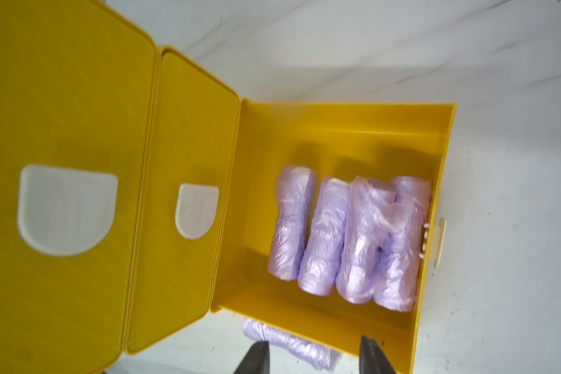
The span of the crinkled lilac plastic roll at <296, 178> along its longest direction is 10.2 centimetres.
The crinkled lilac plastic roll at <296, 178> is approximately 3.0 centimetres in width.
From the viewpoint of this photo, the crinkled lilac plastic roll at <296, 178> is 23.4 centimetres away.
